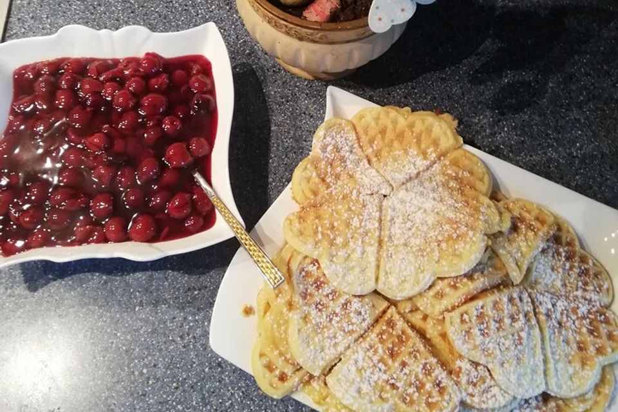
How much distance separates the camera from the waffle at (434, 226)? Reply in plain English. Its depth is about 0.574 m.
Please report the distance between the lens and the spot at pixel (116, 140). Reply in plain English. Roughly 0.612 m.
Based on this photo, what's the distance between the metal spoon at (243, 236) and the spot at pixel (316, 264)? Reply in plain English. Approximately 0.058 m.
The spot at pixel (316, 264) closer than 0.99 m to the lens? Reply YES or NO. YES
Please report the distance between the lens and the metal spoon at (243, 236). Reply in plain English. I'd estimate 0.589 m.
